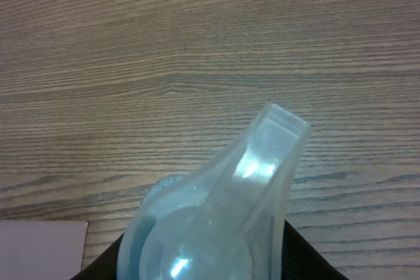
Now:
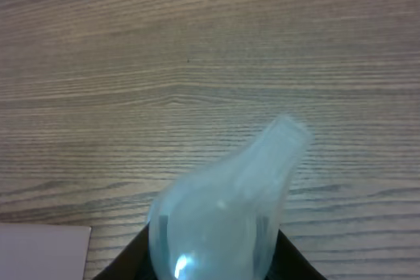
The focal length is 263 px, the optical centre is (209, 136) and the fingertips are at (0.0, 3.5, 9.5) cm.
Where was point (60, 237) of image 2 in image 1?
[54, 232]
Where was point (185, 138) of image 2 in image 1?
[183, 128]
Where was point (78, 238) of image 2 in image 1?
[74, 234]
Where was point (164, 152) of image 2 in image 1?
[162, 143]
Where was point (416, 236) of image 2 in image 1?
out of view
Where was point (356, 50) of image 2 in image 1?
[361, 31]
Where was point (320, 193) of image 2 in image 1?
[326, 181]
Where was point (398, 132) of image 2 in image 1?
[408, 115]
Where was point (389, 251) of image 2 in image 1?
[401, 240]
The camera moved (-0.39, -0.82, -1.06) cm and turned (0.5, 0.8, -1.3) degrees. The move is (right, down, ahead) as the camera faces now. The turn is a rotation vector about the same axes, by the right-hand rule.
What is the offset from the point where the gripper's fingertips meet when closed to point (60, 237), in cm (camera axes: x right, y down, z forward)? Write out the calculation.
Match in image 1: (54, 232)
Lens distortion: small
Corrected for the turn = (54, 232) rotated by (-0.5, -0.8, 1.3) degrees = (46, 232)
Disparity in x = 46 - 60 = -14 px
Pixels from centre = 46 - 209 = -163 px
Depth = (focal length · move right - pixels from centre · move ahead) / disparity = (263 · (-0.39) - (-163) · (-1.06)) / (-14) = (-102.57 - 172.78) / (-14) = -275.35 / (-14) = 19.7 cm
Right of the camera ≈ -11.3 cm
Down from the camera ≈ 7.7 cm
Offset = (right, down, depth) - fingertips = (-11.3, 7.7, 19.7) - (0.0, 3.5, 9.5) = (-11.3, 4.2, 10.2) cm
Is that point where the fingertips would close? no
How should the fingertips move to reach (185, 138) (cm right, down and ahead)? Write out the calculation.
Match in image 1: (183, 128)
Lens distortion: small
Corrected for the turn = (183, 128) rotated by (-0.5, -0.8, 1.3) degrees = (179, 130)
Disparity in y = 130 - 138 = -8 px, too small to triangulate
Depth by eye ≈ 25.7 cm
Right of the camera = (x - centre x) · depth / focal length = (185 - 209) · 25.7 / 263 = -2.3 cm
Down from the camera = (y - centre y) · depth / focal length = (138 - 136) · 25.7 / 263 = 0.2 cm
Offset = (right, down, depth) - fingertips = (-2.3, 0.2, 25.7) - (0.0, 3.5, 9.5) = (-2.3, -3.3, 16.2) cm
Is that point where the fingertips would close? no
